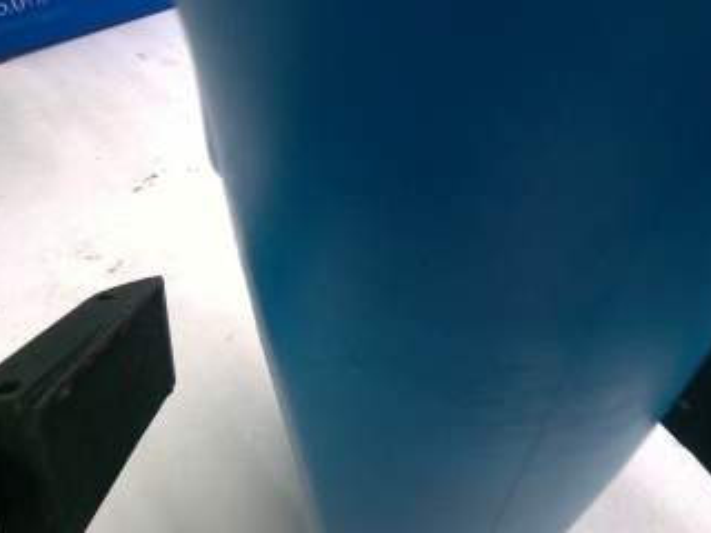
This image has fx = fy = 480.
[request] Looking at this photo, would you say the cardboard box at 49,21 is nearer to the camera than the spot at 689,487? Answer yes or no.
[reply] no
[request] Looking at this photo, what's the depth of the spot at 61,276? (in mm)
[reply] 199 mm
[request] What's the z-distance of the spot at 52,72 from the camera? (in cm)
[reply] 31.6 cm
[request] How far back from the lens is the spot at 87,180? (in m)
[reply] 0.241 m
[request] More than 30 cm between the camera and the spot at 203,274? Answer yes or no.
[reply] no
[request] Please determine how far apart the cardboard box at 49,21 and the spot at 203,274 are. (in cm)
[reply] 26.3 cm
